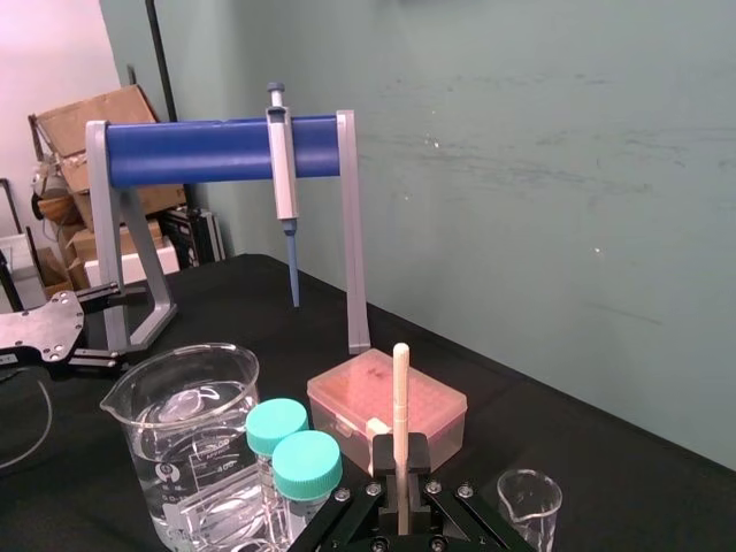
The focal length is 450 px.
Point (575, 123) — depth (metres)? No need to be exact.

0.64 m.

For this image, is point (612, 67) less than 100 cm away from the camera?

Yes.

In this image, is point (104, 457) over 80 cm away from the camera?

No.

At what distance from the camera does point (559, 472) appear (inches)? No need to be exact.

14 in.

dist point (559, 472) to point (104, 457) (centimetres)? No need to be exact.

39 cm.

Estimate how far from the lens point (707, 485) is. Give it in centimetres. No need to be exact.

34 cm.

